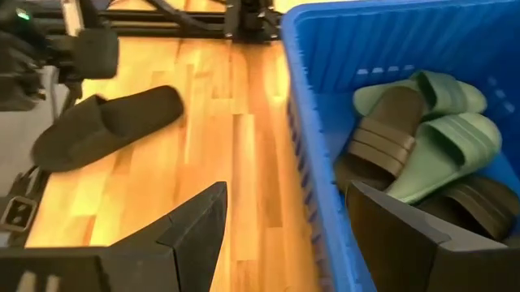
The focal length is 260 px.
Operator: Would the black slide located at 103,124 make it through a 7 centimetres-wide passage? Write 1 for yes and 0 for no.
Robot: 0
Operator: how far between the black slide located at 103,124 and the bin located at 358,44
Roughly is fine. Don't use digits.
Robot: forty-six centimetres
